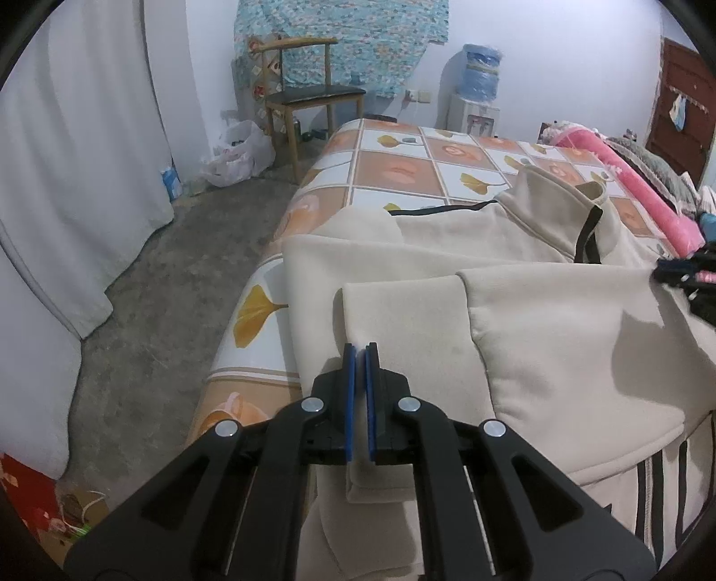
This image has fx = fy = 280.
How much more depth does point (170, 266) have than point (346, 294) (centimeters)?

My estimate is 72.0 centimetres.

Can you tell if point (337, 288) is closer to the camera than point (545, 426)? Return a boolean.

false

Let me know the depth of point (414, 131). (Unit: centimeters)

That's 39.5 centimetres.

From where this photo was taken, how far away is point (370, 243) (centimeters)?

I'd say 16.1 centimetres.

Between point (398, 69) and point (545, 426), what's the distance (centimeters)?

Roughly 190.1 centimetres.

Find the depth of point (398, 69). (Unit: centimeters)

Roughly 133.7 centimetres.

